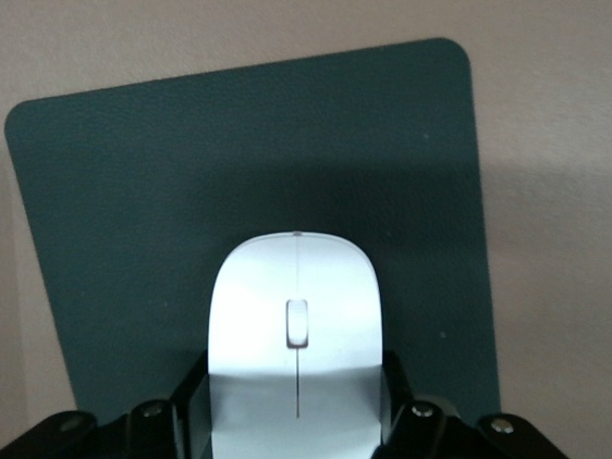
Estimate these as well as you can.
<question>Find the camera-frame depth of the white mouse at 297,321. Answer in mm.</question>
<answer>Its depth is about 136 mm.</answer>
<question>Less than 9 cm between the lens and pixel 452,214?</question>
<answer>no</answer>
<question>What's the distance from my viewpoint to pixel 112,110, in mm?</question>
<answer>145 mm, roughly.</answer>
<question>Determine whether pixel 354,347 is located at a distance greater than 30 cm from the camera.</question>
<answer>no</answer>
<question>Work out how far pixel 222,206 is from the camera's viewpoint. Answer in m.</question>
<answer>Roughly 0.148 m.</answer>
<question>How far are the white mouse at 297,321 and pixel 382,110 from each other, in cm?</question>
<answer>Straight line: 7.6 cm.</answer>
